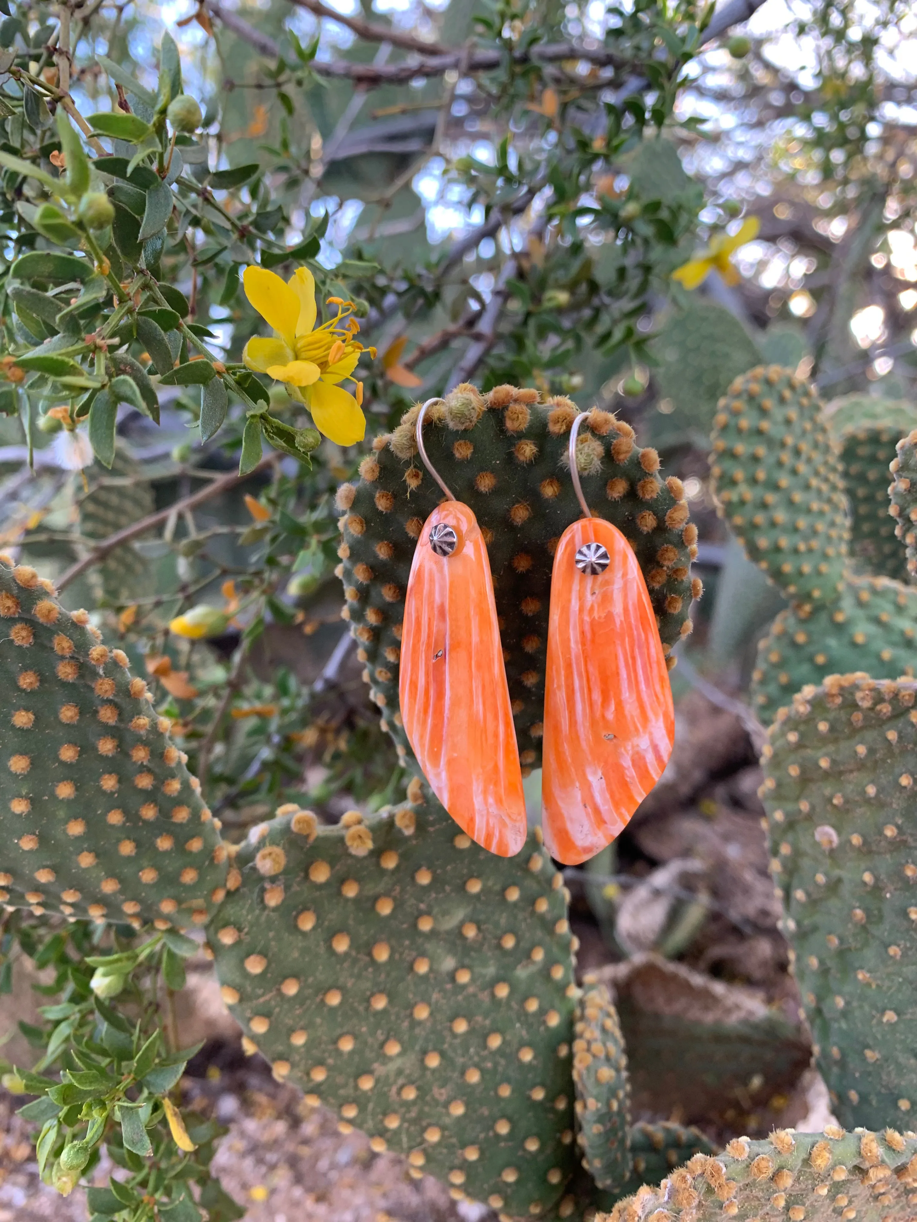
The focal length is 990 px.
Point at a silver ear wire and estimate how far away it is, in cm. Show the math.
Pixel: (575, 467)
Opposite edges: (577, 415), (585, 516)
Apparent size = √((585 − 577)² + (516 − 415)²) = 101 px
Actual size ≈ 1.4 cm
Depth = focal length × actual size ÷ apparent size = 990 × 1.4 ÷ 101 = 13.7 cm
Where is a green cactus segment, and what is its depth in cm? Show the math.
Pixel: (514, 529)
Opposite edges: (341, 573), (679, 482)
Apparent size = √((679 − 341)² + (573 − 482)²) = 350 px
Actual size ≈ 5.3 cm
Depth = focal length × actual size ÷ apparent size = 990 × 5.3 ÷ 350 = 15.0 cm
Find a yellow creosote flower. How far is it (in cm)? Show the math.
Pixel: (308, 351)
Opposite edges: (263, 268), (357, 440)
Apparent size = √((357 − 263)² + (440 − 268)²) = 196 px
Actual size ≈ 2.7 cm
Depth = focal length × actual size ÷ apparent size = 990 × 2.7 ÷ 196 = 13.6 cm
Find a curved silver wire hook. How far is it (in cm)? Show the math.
Pixel: (424, 452)
Opposite edges: (421, 408), (450, 500)
Apparent size = √((450 − 421)² + (500 − 408)²) = 96 px
Actual size ≈ 1.4 cm
Depth = focal length × actual size ÷ apparent size = 990 × 1.4 ÷ 96 = 14.4 cm
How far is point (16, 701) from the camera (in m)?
0.144
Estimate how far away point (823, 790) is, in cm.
19.6
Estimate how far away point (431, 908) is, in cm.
17.9
